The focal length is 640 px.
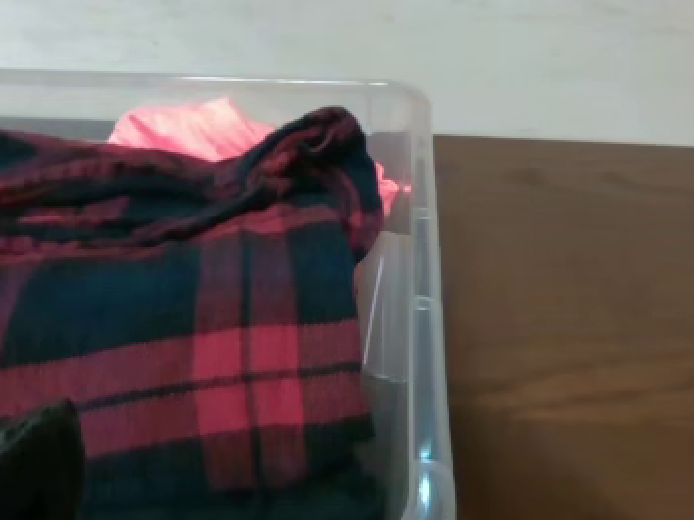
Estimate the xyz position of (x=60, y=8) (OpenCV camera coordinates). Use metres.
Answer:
(-0.258, -0.228, 0.586)

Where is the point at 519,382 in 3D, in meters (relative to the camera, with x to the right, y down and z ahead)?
(0.092, 0.065, 0.341)

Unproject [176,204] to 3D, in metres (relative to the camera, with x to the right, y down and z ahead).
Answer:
(-0.064, -0.021, 0.250)

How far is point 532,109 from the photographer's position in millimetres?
583

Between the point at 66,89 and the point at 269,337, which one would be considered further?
the point at 66,89

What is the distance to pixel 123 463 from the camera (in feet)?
0.582

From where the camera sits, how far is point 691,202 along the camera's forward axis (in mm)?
495

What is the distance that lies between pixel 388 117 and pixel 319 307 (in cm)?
17.2

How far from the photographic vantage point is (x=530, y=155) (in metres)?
0.572

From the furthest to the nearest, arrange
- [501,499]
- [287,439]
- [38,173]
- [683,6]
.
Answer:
[683,6]
[501,499]
[38,173]
[287,439]

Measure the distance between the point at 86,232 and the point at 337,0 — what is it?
1.299 feet

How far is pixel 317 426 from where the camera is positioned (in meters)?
0.177

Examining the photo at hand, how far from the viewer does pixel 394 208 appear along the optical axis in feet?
0.961

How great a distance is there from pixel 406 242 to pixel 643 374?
17.4 centimetres

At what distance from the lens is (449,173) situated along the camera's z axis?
543mm

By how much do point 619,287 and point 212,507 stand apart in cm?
31.0

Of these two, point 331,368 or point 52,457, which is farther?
point 331,368

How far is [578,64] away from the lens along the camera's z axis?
554 millimetres

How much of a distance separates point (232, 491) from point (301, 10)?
1.546 ft

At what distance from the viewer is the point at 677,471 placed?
0.954 ft

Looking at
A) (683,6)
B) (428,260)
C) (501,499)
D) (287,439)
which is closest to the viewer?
(287,439)

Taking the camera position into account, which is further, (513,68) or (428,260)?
(513,68)

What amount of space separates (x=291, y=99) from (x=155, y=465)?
0.213 metres
